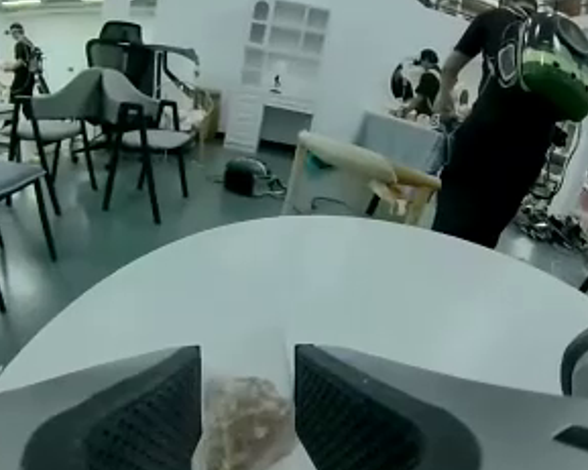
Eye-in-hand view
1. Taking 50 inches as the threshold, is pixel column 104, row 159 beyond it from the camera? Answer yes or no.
yes
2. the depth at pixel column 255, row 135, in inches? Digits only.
149.0
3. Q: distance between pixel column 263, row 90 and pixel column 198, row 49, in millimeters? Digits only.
1163
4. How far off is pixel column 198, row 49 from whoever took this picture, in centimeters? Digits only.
362.5
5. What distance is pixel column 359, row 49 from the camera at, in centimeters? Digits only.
368.5
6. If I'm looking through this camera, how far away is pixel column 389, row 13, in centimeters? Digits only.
351.7
